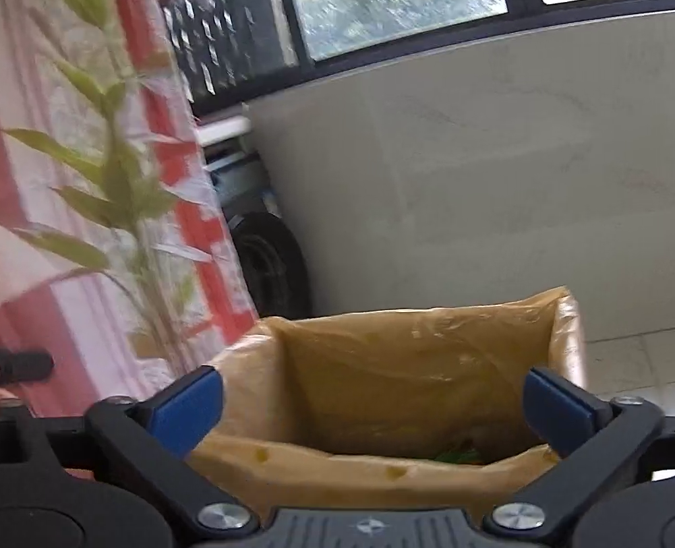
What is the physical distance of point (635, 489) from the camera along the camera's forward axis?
2.18 inches

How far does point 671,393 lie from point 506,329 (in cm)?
107.2

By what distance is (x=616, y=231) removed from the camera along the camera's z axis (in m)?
1.29

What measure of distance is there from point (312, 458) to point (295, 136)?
1345 millimetres

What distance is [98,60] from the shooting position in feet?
2.25

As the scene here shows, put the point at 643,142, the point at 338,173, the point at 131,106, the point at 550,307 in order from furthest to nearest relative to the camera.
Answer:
the point at 338,173
the point at 643,142
the point at 131,106
the point at 550,307

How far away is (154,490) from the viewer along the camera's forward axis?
6.4cm

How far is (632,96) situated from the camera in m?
1.13

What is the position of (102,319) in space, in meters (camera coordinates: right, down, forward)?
(-0.349, 0.069, 0.689)

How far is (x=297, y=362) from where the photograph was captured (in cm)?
49.4

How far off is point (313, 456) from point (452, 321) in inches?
7.61

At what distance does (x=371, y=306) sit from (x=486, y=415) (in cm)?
121.5

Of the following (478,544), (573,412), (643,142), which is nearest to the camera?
(478,544)

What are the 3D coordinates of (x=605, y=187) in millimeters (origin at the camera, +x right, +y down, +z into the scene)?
(750, -238, 1253)

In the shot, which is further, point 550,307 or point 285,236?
point 285,236

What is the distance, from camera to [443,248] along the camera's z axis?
4.873ft

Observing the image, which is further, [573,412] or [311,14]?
[311,14]

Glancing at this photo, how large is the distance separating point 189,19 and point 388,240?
1121 millimetres

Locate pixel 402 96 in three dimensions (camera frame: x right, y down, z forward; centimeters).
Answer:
(17.9, -50.2, 135.1)

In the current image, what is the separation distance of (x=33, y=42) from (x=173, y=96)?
294mm

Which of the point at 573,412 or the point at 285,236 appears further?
the point at 285,236

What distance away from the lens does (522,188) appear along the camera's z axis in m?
1.34

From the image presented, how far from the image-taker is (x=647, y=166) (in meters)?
1.19
